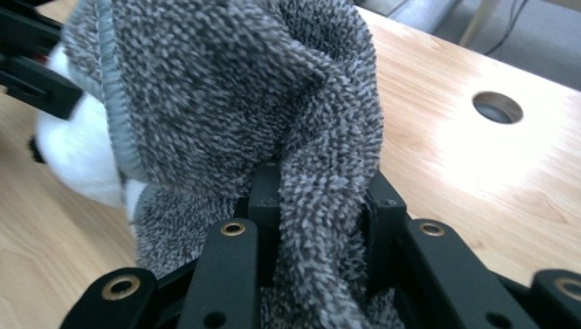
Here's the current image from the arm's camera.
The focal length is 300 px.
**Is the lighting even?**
No, there is a bright patch of glare on the right side of the photo.

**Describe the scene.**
A black gripper is holding a fuzzy grey cloth with a pale edge above a light wooden table. A white rounded object is partly hidden behind the cloth, and another black gripper-like part shows at the upper left. The table has a round hole, and a cable is visible beyond its edge.

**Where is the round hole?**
In the wooden tabletop

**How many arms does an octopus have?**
Eight arms

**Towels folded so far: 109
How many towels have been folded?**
So far, 109 towels have been folded.

**As seen in the photo, which lies farther from the camera: the surface at [228, 99] or the surface at [56, 211]?**
the surface at [56, 211]

